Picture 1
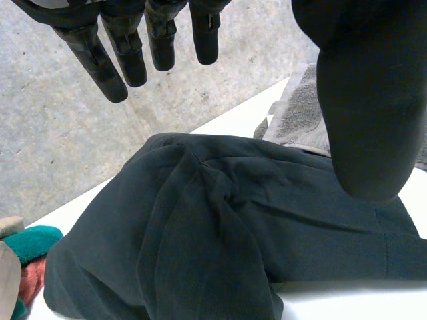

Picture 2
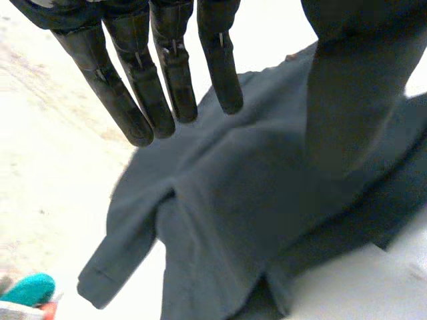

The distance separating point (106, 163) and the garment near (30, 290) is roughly 35.6cm.
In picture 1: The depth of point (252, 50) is 81.5cm.
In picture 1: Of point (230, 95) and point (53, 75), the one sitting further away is point (230, 95).
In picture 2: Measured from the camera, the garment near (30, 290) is 37.0cm away.
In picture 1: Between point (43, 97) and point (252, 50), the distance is 58.8cm.
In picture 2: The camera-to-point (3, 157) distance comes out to 57.1cm.
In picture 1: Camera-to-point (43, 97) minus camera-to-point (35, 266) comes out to 22.0cm.
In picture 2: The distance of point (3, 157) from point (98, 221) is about 25.0cm.
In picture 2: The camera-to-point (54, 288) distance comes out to 38.4cm.
